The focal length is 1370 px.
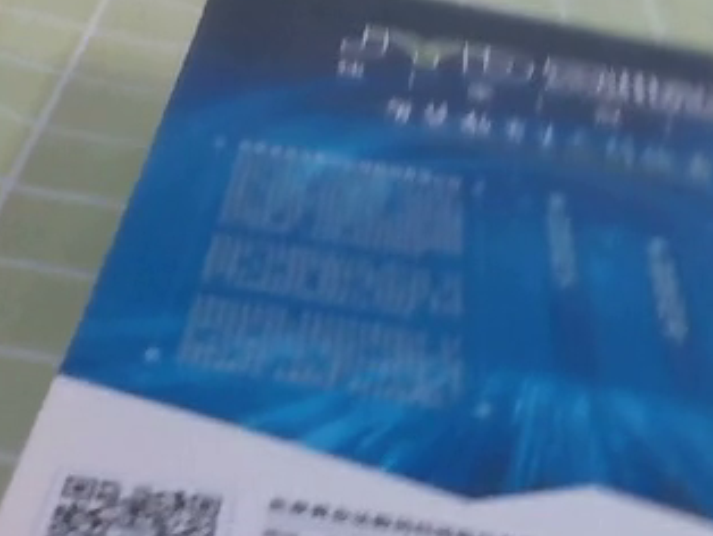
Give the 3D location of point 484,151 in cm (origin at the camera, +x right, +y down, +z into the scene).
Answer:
(3.4, -3.1, 36.8)

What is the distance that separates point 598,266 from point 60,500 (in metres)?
0.15

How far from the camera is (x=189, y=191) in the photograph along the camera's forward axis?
0.33 metres

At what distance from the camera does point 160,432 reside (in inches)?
9.93

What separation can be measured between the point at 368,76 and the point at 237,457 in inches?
6.78

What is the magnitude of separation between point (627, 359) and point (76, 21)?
1.009 ft

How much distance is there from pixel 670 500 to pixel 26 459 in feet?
0.39

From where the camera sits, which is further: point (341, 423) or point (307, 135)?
point (307, 135)

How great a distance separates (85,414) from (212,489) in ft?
0.10

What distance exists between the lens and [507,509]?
250 mm

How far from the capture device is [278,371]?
273 mm

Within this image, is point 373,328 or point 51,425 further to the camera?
point 373,328

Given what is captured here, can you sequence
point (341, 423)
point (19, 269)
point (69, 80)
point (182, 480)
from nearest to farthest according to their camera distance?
point (182, 480) < point (341, 423) < point (19, 269) < point (69, 80)

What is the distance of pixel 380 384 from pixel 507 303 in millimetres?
47

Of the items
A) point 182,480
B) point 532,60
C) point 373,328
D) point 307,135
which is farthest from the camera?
point 532,60

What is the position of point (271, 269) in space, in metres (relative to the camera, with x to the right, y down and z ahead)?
(-0.019, 0.000, 0.304)

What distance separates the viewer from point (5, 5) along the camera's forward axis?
53.2 cm

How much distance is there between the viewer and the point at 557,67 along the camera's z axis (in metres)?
0.42

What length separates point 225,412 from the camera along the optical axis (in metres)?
0.26

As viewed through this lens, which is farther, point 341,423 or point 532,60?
point 532,60

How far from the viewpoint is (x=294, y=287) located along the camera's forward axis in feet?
0.98

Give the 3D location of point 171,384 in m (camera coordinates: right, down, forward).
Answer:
(-0.035, 0.022, 0.264)

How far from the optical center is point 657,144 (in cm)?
38.9
